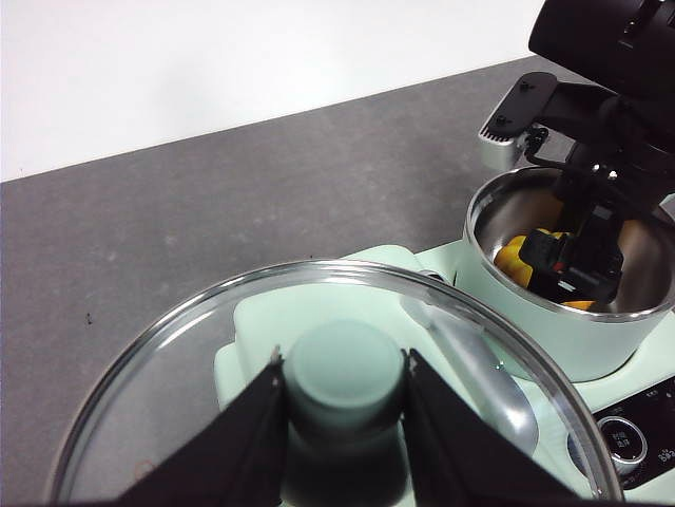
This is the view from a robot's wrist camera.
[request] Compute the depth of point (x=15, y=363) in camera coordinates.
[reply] 17.5 in from the camera.
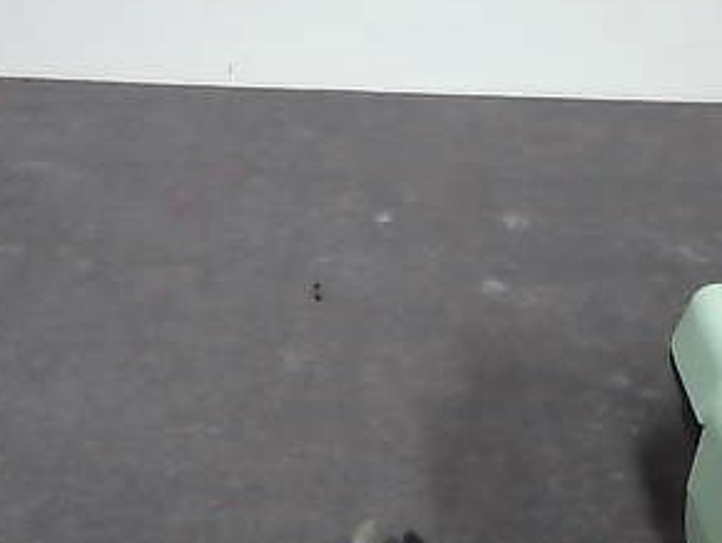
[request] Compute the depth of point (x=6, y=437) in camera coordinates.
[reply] 14.9 in from the camera.
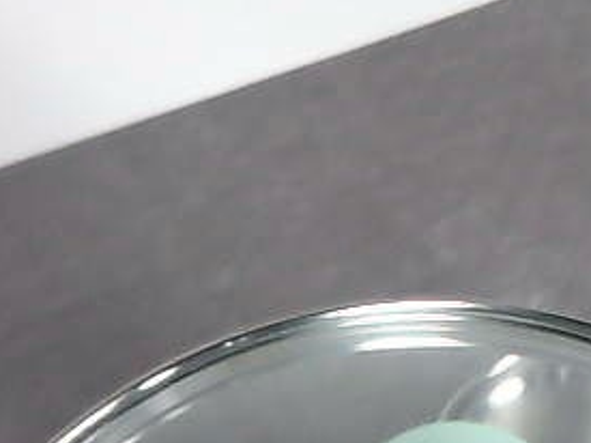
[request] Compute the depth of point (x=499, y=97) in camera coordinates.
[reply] 26.6 in from the camera.
